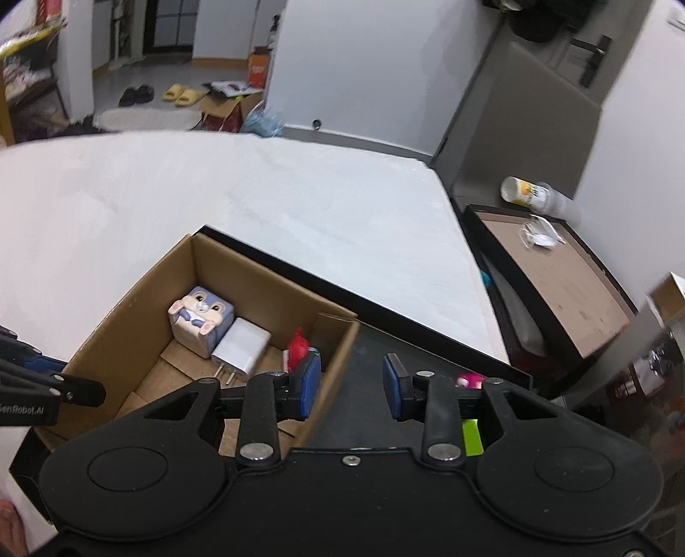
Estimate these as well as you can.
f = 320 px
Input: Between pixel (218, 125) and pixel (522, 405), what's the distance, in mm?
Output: about 1580 millimetres
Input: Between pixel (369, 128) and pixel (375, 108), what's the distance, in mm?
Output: about 114 millimetres
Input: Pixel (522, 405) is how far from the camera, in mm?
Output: about 75 millimetres
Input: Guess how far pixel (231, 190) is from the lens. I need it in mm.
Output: about 433 millimetres
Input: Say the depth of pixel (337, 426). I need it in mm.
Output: about 267 millimetres
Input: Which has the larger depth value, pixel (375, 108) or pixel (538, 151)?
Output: pixel (375, 108)
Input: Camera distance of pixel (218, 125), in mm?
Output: about 1276 millimetres
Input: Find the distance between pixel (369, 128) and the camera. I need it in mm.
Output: about 1458 millimetres
